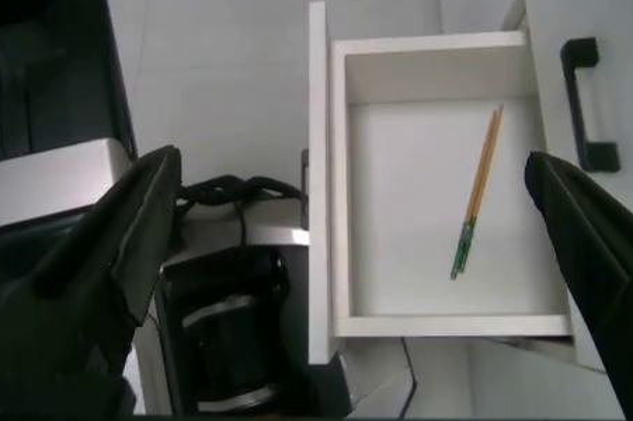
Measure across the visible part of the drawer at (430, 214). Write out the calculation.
Actual size ≈ 31.8 cm
Edge pixels: (417, 37), (440, 336)
Size in the image = sqrt((440 - 417)^2 + (336 - 37)^2) = 300 px
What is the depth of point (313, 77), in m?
0.496
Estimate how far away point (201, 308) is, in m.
0.814
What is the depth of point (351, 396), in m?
0.721
